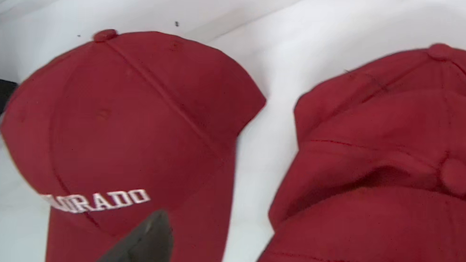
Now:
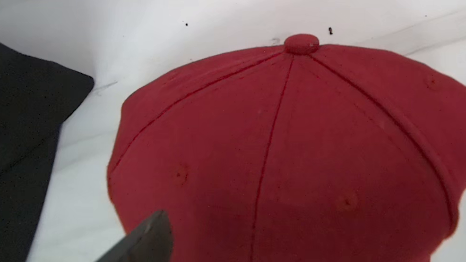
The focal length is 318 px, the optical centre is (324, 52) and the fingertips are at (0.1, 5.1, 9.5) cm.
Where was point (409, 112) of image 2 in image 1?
[151, 66]
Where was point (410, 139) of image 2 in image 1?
[148, 82]
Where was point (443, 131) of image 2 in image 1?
[175, 75]
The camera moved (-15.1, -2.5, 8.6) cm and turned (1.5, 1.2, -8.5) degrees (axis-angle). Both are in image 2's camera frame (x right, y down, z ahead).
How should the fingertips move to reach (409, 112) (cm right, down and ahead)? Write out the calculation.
In image 1: (151, 66)
Lens distortion: small
With the camera's turn undone = (151, 66) rotated by (-1.5, -1.2, 8.5) degrees = (141, 48)
Disparity in x = 141 - 409 = -268 px
Pixels from centre = 141 - 324 = -183 px
Depth = (focal length * move right - pixels from centre * move ahead) / disparity = (318 * (-15.1) - (-183) * 8.6) / (-268) = (-4801.8 - (-1573.8)) / (-268) = -3228 / (-268) = 12.0 cm
Right of the camera: about 3.3 cm
Down from the camera: about 2.1 cm
Offset = (right, down, depth) - fingertips = (3.3, 2.1, 12.0) - (0.1, 5.1, 9.5) = (3.2, -3.0, 2.5) cm
If I closed now, would that point be between the fingertips? no
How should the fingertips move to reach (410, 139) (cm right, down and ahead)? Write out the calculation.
In image 1: (148, 82)
Lens distortion: small
With the camera's turn undone = (148, 82) rotated by (-1.5, -1.2, 8.5) degrees = (136, 64)
Disparity in x = 136 - 410 = -274 px
Pixels from centre = 136 - 324 = -188 px
Depth = (focal length * move right - pixels from centre * move ahead) / disparity = (318 * (-15.1) - (-188) * 8.6) / (-274) = (-4801.8 - (-1616.8)) / (-274) = -3185 / (-274) = 11.6 cm
Right of the camera: about 3.2 cm
Down from the camera: about 3.0 cm
Offset = (right, down, depth) - fingertips = (3.2, 3.0, 11.6) - (0.1, 5.1, 9.5) = (3.1, -2.1, 2.1) cm
If I closed now, would that point be between the fingertips? no
